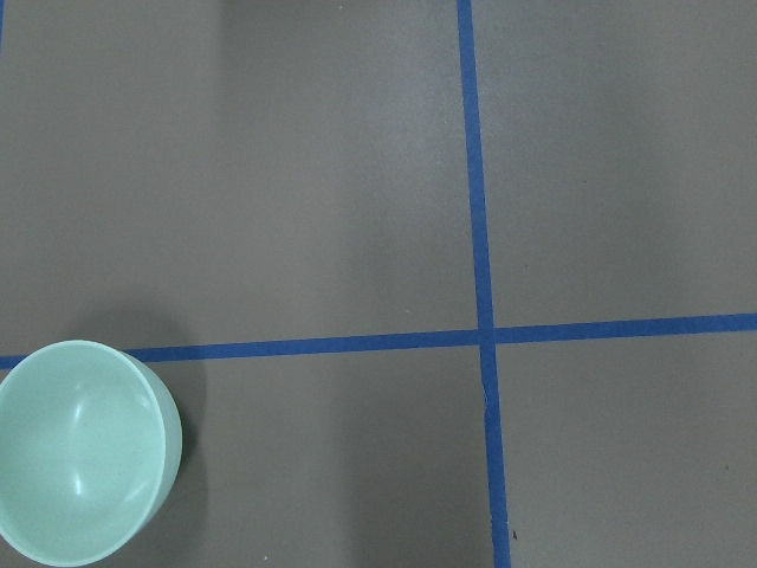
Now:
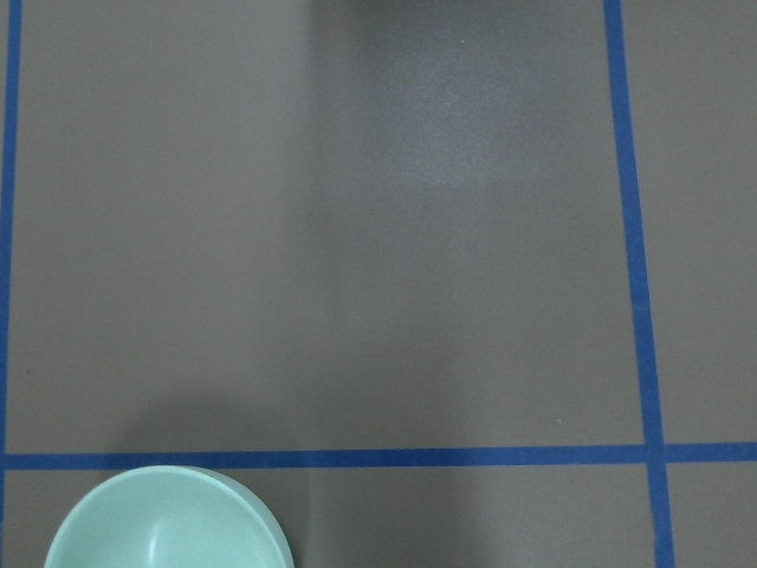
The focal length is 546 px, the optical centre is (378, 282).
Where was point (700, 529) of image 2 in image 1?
[523, 399]
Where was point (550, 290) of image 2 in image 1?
[404, 205]
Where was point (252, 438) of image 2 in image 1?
[165, 336]
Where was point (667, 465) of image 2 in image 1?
[496, 346]
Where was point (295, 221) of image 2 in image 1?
[204, 160]
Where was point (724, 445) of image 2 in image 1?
[544, 328]
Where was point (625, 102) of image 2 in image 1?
[467, 50]
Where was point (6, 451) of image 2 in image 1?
out of view
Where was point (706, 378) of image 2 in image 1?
[530, 272]
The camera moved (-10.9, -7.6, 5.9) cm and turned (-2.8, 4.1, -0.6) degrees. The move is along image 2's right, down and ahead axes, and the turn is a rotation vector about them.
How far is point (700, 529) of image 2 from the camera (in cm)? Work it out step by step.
Match in image 1: (523, 399)
Lens distortion: small
With the camera's turn undone = (523, 399) rotated by (2.8, -4.1, 0.6) degrees = (480, 371)
Shift in x = 480 - 700 = -220 px
Pixels from centre = 480 - 378 = 102 px
Depth = (focal length * move right - pixels from centre * move ahead) / shift = (546 * (-10.9) - 102 * 5.9) / (-220) = (-5951.4 - 601.8) / (-220) = -6553.2 / (-220) = 29.8 cm
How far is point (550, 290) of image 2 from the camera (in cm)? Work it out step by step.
Match in image 1: (404, 205)
Lens distortion: small
With the camera's turn undone = (404, 205) rotated by (2.8, -4.1, 0.6) degrees = (366, 178)
Shift in x = 366 - 550 = -184 px
Pixels from centre = 366 - 378 = -12 px
Depth = (focal length * move right - pixels from centre * move ahead) / shift = (546 * (-10.9) - (-12) * 5.9) / (-184) = (-5951.4 - (-70.8)) / (-184) = -5880.6 / (-184) = 32.0 cm
